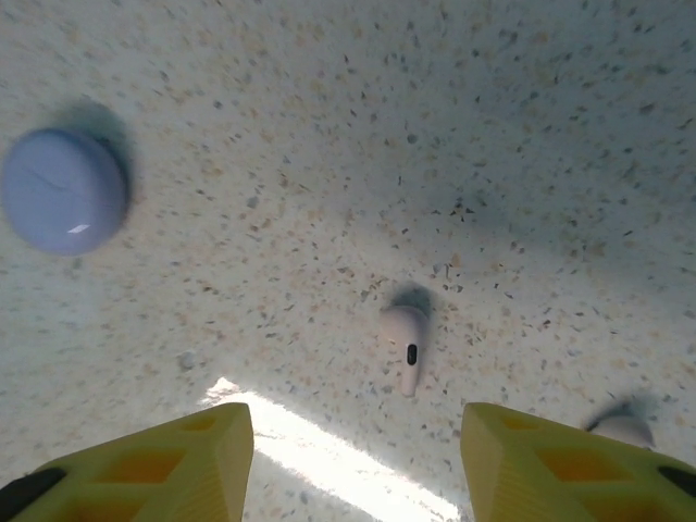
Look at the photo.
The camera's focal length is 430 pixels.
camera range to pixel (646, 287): 135mm
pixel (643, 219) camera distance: 133mm
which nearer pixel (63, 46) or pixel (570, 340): pixel (570, 340)
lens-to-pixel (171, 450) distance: 70mm
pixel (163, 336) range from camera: 175mm
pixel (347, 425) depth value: 161mm
